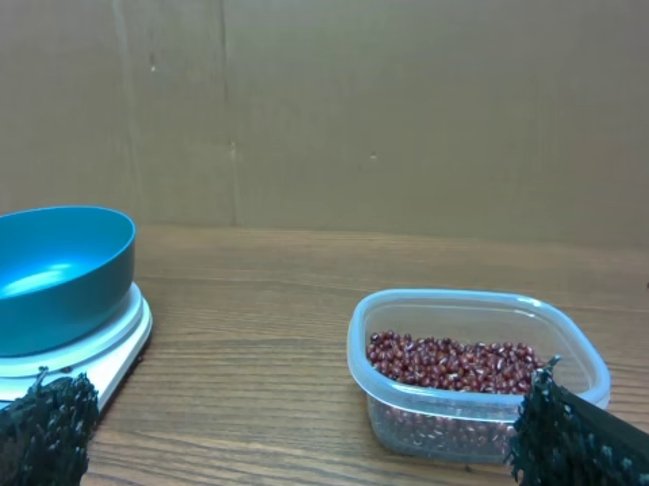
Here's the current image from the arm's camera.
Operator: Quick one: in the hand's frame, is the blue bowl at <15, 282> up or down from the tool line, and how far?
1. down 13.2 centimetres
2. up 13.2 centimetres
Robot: 1
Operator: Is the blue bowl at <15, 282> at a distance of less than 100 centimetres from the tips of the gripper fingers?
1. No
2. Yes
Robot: 2
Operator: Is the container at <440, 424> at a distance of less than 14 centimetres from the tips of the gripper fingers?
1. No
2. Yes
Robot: 1
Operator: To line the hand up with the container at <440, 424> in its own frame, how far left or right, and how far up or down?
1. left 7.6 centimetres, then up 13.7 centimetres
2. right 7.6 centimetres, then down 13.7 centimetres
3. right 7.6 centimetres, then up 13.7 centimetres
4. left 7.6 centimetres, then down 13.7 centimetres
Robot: 2
